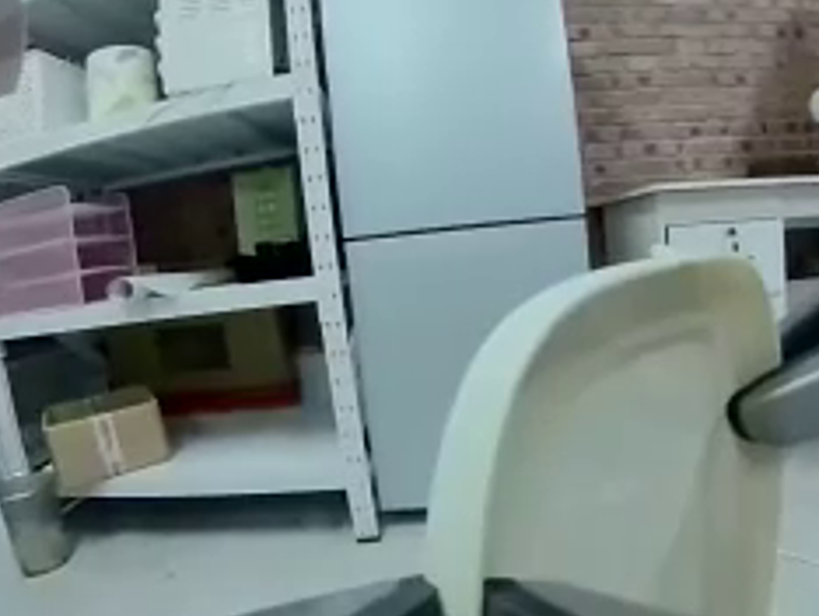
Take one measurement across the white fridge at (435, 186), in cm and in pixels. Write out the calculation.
True size ≈ 51.8 cm
Endpoints: (337, 196), (577, 172)
Apparent size = √((577 − 337)² + (196 − 172)²) = 241 px
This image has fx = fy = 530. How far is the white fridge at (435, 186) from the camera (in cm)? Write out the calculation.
Distance = focal length × true size ÷ apparent size = 530 × 51.8 ÷ 241 = 113.9 cm
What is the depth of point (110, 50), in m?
1.068
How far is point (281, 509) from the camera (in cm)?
135.6
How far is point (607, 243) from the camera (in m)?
1.668
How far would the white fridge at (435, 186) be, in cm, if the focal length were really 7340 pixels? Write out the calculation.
Distance = focal length × true size ÷ apparent size = 7340 × 51.8 ÷ 241 = 1577.6 cm
